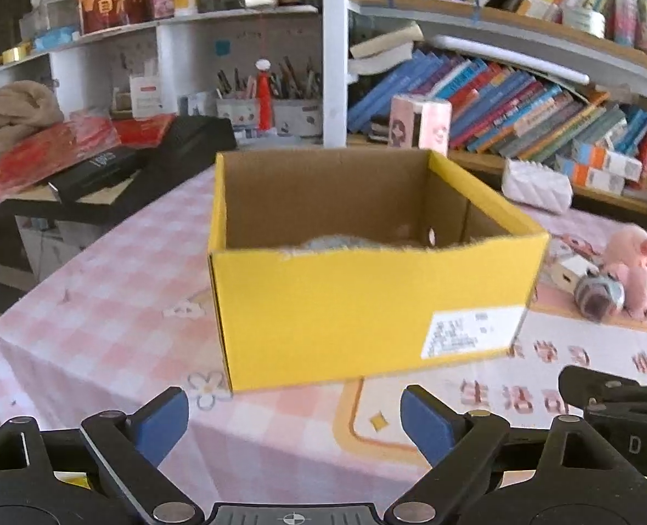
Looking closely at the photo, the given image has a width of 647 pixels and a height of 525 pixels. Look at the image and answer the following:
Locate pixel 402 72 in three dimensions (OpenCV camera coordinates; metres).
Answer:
(0.155, -0.366, 0.719)

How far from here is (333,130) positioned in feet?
2.38

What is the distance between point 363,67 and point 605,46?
457mm

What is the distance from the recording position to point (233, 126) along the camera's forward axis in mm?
895

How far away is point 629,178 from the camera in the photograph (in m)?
0.62

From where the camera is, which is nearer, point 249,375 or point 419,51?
point 249,375

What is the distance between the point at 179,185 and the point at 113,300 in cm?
35.2

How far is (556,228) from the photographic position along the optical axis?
1.858ft

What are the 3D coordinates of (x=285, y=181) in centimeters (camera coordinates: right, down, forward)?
(-4.0, -8.5, 42.5)

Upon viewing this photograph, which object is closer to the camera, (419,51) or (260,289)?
(260,289)

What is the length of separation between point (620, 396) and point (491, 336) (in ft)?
0.67

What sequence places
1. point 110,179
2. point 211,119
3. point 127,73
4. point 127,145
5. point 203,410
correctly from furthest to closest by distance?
point 127,73 → point 211,119 → point 127,145 → point 110,179 → point 203,410

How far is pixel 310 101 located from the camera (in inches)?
34.13

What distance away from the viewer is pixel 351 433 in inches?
10.08

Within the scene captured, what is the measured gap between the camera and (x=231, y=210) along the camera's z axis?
42.6 cm

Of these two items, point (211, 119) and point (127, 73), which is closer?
point (211, 119)

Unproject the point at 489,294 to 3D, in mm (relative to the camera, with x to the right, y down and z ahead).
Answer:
(121, 22, 281)

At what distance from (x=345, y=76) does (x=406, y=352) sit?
555 millimetres

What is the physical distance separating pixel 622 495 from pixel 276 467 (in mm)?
236

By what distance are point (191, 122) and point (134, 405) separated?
2.206 feet

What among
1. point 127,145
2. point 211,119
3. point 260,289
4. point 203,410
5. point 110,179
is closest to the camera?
point 260,289

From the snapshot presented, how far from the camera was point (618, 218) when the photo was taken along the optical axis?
64.9 centimetres

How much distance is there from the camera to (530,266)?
0.908 feet
